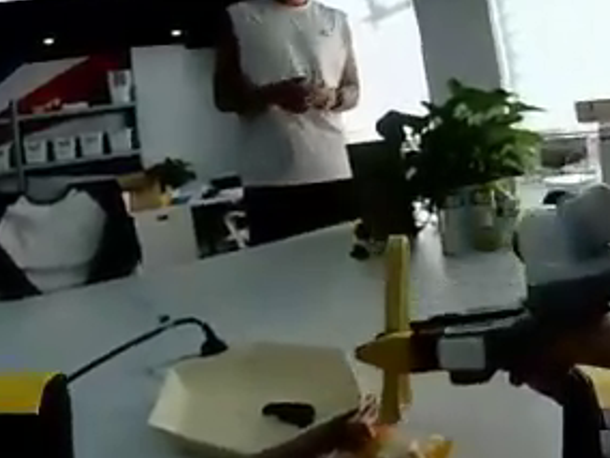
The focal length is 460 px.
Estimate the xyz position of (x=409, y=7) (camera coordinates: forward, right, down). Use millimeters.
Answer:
(2945, 760, -1601)

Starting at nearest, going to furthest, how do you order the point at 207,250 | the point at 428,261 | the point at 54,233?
1. the point at 428,261
2. the point at 54,233
3. the point at 207,250

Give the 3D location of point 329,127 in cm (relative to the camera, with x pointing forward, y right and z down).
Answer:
(143.1, 7.9, -32.5)

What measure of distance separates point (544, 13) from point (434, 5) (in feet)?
2.72

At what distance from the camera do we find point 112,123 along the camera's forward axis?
4.59 meters

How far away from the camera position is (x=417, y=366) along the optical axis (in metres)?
0.28

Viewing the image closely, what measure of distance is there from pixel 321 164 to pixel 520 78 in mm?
1680

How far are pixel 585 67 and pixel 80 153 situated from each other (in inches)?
182.85

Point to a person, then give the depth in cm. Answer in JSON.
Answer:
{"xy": [291, 87], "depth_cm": 127.7}

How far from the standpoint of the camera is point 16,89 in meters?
4.15

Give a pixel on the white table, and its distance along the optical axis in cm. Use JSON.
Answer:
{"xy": [50, 334], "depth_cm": 68.9}

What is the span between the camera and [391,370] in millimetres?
296

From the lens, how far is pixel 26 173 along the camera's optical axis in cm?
413.1

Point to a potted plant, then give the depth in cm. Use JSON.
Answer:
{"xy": [469, 151], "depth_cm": 88.2}

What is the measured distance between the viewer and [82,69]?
4493 millimetres

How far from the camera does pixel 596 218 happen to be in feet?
0.74

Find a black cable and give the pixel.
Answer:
(136, 345)

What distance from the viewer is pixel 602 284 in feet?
0.74

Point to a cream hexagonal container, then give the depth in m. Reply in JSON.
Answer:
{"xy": [243, 398], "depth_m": 0.452}

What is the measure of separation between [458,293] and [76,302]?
29.90 inches

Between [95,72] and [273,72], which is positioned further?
[95,72]

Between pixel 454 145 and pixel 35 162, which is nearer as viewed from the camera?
pixel 454 145
